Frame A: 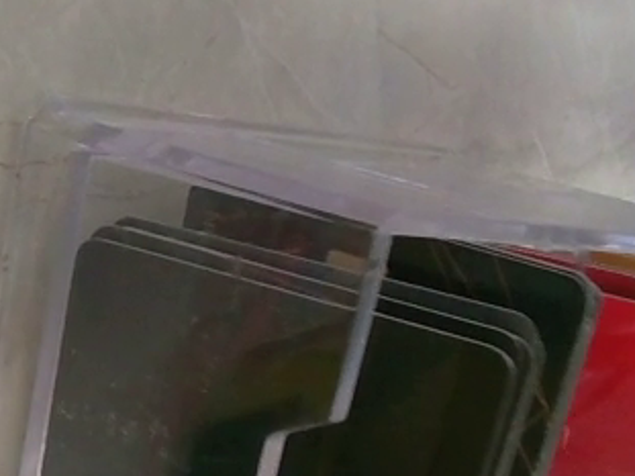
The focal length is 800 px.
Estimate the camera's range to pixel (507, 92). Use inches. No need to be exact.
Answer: 7 in from the camera.
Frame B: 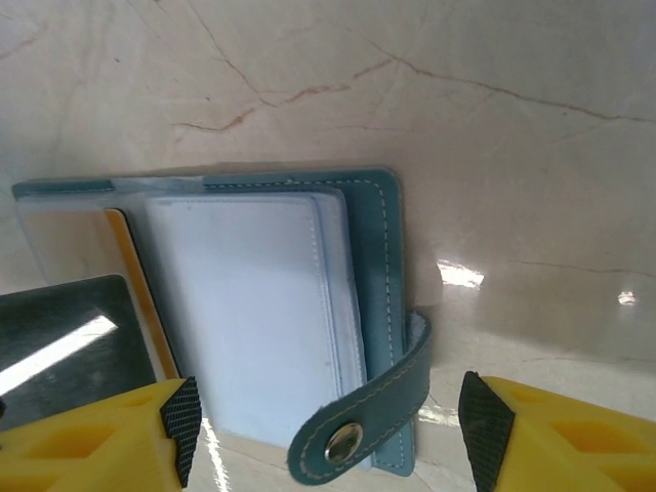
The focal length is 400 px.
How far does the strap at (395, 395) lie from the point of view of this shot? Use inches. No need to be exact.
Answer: About 4 in.
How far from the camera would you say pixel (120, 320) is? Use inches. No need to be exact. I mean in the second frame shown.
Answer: Maybe 5 in.
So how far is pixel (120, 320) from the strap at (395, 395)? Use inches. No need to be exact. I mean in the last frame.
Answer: Estimated: 4 in.
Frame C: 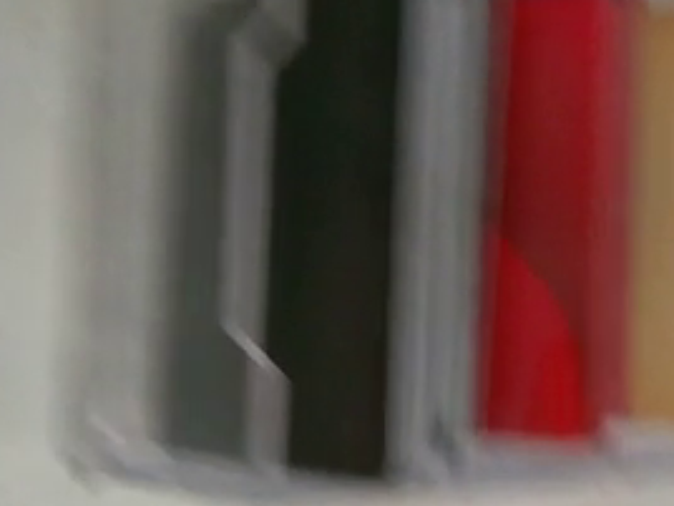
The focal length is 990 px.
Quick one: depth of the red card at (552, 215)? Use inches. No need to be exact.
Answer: The camera is 7 in from the red card at (552, 215).
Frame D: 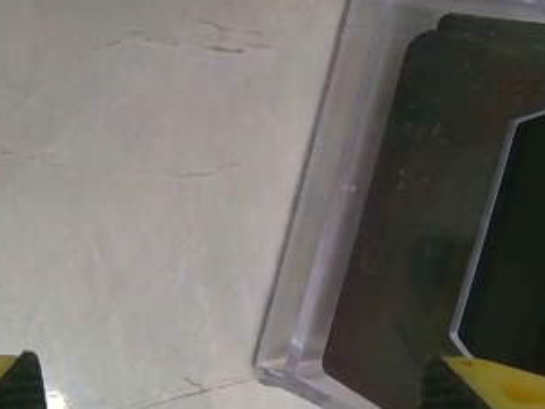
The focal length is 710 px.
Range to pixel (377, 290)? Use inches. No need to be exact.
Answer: Estimated at 7 in.
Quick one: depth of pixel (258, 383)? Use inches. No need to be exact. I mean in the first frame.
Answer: 4 in or so.
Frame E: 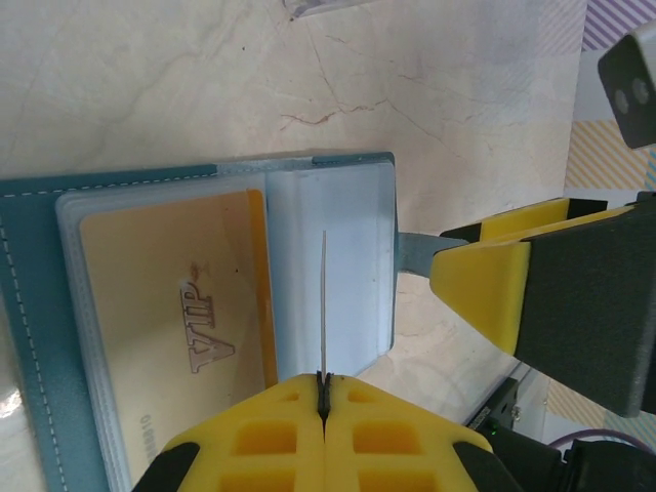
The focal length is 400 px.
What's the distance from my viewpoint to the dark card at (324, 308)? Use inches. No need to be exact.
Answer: Estimated at 6 in.
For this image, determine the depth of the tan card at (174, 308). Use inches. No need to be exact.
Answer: 4 in, roughly.
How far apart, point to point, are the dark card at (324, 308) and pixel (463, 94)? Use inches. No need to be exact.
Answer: Somewhere around 7 in.
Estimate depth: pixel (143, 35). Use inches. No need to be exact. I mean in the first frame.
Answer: About 4 in from the camera.
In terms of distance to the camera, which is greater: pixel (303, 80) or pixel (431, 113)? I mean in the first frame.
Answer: Pixel (431, 113), it's more distant.
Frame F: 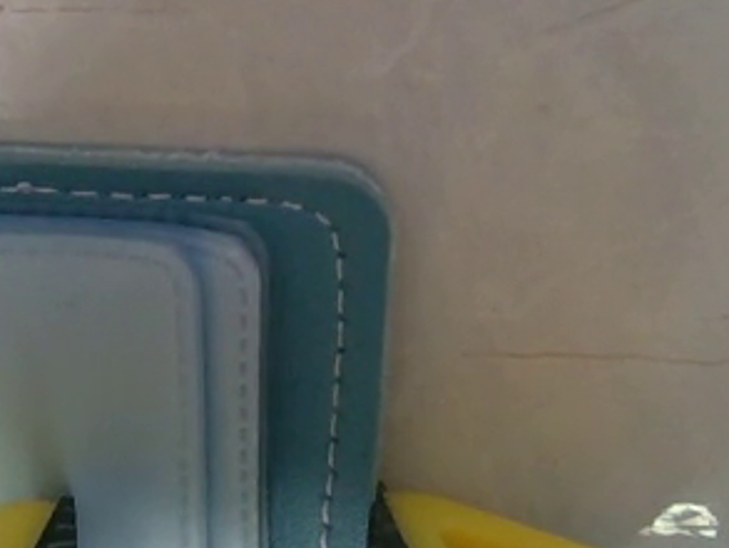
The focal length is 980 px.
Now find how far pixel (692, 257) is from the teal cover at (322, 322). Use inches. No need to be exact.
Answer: Somewhere around 1 in.
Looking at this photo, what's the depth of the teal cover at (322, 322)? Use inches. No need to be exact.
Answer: I'd estimate 3 in.
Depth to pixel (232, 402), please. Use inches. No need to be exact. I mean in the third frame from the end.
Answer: Roughly 7 in from the viewpoint.
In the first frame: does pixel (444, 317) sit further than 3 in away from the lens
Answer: yes
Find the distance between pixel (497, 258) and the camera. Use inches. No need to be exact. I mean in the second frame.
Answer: Roughly 4 in from the viewpoint.
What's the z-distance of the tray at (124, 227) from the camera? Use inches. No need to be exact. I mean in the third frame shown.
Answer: Its depth is about 8 in.
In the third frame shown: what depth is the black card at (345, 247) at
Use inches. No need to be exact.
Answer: Somewhere near 7 in.
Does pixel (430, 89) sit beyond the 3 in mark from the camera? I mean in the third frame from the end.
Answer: yes
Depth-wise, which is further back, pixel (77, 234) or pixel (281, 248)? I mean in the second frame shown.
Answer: My answer is pixel (77, 234).
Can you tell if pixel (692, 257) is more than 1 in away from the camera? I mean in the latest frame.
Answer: yes
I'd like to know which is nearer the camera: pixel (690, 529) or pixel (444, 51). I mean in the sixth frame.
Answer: Looks like pixel (444, 51).
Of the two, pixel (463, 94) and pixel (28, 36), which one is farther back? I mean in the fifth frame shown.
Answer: Pixel (463, 94) is further.
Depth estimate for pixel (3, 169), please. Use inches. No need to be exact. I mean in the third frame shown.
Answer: Roughly 7 in.
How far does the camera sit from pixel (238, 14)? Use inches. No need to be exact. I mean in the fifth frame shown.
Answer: It's roughly 5 in from the lens.
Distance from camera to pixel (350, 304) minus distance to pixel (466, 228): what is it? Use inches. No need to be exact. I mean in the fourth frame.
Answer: Looks like 1 in.
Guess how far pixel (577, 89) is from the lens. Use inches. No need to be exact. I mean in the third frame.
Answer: Roughly 7 in.
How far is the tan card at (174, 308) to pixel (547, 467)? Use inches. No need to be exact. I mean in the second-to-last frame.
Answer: I'd say 13 in.
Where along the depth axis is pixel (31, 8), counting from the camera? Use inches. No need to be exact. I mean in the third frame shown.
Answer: It's about 7 in away.
